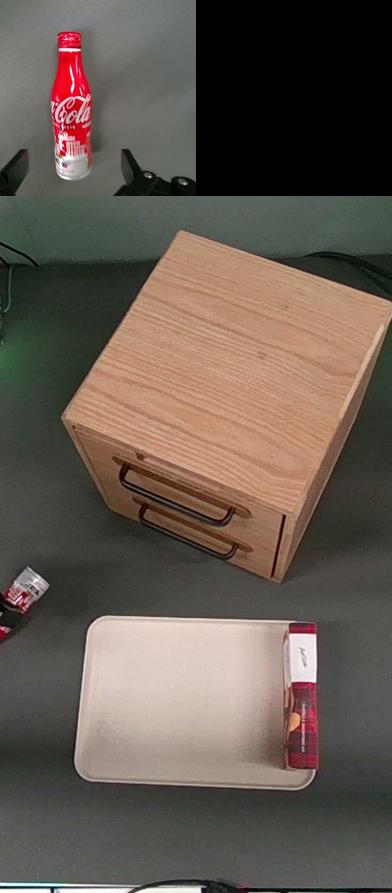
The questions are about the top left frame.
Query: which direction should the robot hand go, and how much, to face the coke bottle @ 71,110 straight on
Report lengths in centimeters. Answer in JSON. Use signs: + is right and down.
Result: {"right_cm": -0.3, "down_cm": -3.6}
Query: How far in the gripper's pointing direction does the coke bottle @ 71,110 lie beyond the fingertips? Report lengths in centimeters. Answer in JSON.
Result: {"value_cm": 2.8}
